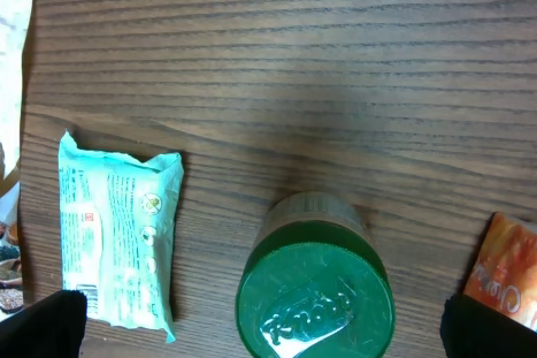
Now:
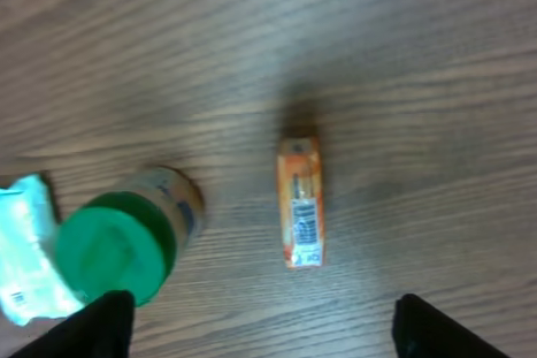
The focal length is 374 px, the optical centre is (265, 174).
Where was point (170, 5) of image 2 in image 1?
[435, 19]
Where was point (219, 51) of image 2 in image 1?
[468, 90]
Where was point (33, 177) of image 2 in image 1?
[176, 157]
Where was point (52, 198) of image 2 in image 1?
[181, 187]
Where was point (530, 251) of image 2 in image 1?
out of view
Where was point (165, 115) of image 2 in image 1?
[367, 139]
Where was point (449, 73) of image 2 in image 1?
out of view
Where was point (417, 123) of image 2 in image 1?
out of view
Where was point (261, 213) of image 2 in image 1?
[429, 287]
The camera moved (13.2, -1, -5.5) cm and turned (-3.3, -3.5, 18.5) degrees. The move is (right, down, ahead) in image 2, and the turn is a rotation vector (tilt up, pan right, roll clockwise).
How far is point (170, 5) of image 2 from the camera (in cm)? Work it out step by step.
Match in image 1: (435, 19)
Lens distortion: small
With the camera's turn undone = (435, 19) rotated by (3.3, 3.5, -18.5) degrees = (403, -64)
Disparity in x = 403 - 170 = 233 px
Pixels from centre = 403 - 265 = 138 px
Depth = (focal length * move right - pixels from centre * move ahead) / disparity = (374 * 13.2 - 138 * (-5.5)) / 233 = (4936.8 - (-759)) / 233 = 5695.8 / 233 = 24.4 cm
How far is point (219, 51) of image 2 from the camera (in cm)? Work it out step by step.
Match in image 1: (468, 90)
Lens distortion: small
With the camera's turn undone = (468, 90) rotated by (3.3, 3.5, -18.5) degrees = (459, -3)
Disparity in x = 459 - 219 = 240 px
Pixels from centre = 459 - 265 = 194 px
Depth = (focal length * move right - pixels from centre * move ahead) / disparity = (374 * 13.2 - 194 * (-5.5)) / 240 = (4936.8 - (-1067)) / 240 = 6003.8 / 240 = 25.0 cm
